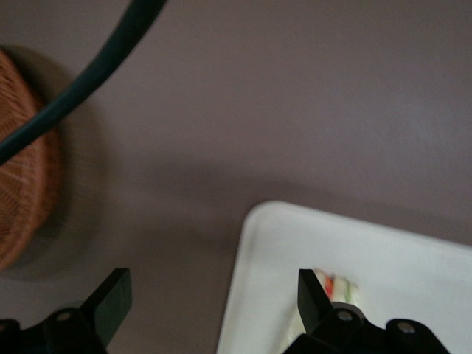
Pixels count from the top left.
Query: Along the line the hand is pointing, how far ahead of the fingertips does the tray at pixel (x=383, y=254) lie in cm? Round it.
Result: 10 cm.
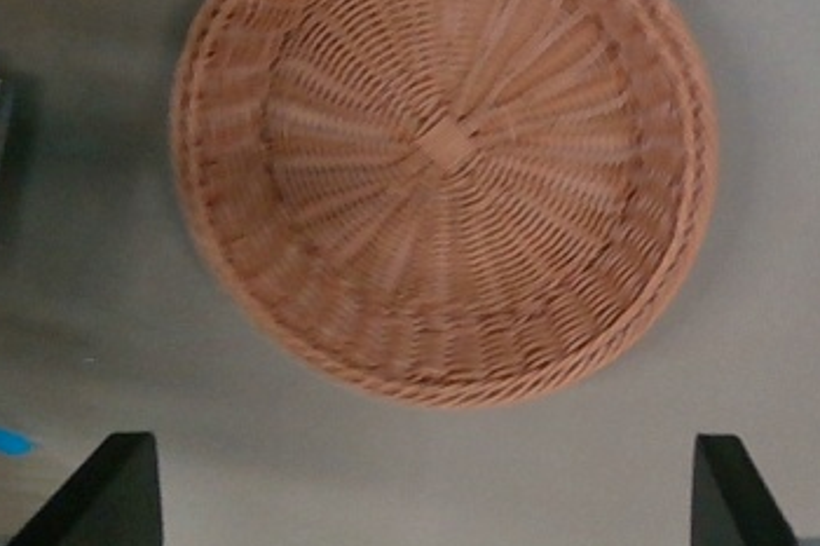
Query: Along the line the hand is pointing, how far ahead of the fingertips does the basket at pixel (x=446, y=137) lie in cm? Round it.
Result: 37 cm.
